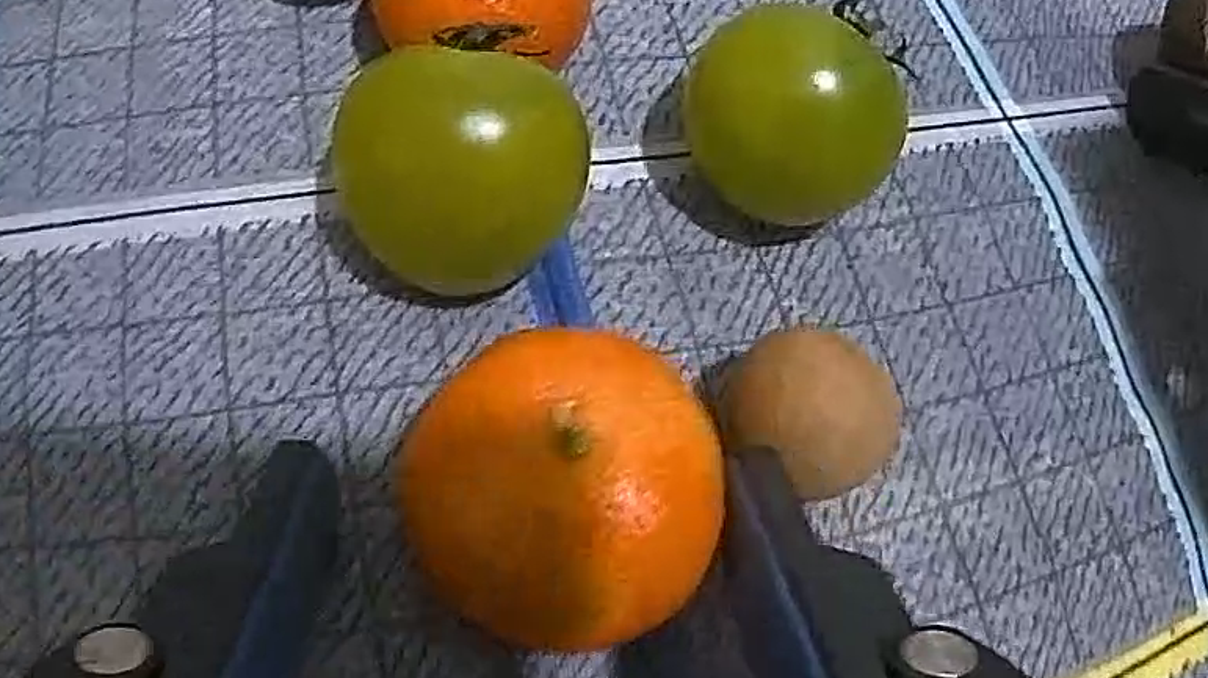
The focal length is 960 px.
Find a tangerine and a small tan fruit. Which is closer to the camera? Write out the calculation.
Tangerine: pixel (564, 472), depth ≈ 10.1 cm
Small tan fruit: pixel (809, 395), depth ≈ 12.1 cm
Depths: 10.1 < 12.1
Answer: tangerine
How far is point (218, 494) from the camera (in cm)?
12.7
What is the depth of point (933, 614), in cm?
12.5
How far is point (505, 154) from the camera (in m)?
0.127
